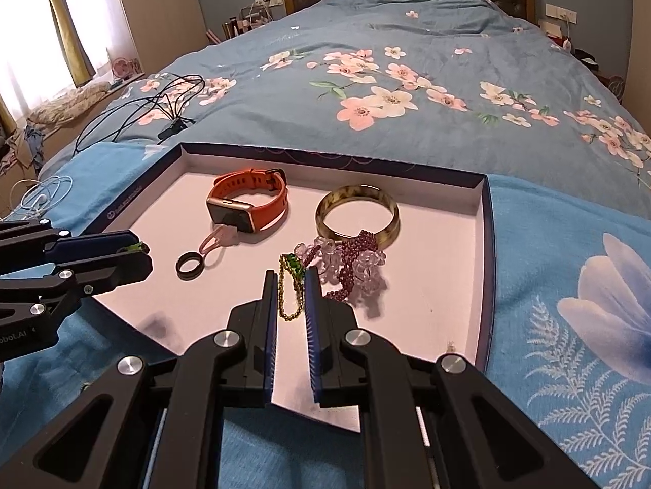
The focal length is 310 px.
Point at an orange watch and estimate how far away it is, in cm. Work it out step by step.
Position in the image: (249, 219)
Edges: (206, 200), (287, 200)
Apparent size = 287 - 206 = 81 px
Actual size ≈ 6.3 cm
Distance from the camera = focal length * actual size / apparent size = 310 * 6.3 / 81 = 24.1 cm
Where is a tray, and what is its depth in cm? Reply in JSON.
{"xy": [434, 306], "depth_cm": 16.3}
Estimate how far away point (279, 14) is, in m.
2.172
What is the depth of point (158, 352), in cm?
16.9
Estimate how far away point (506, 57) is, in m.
0.747
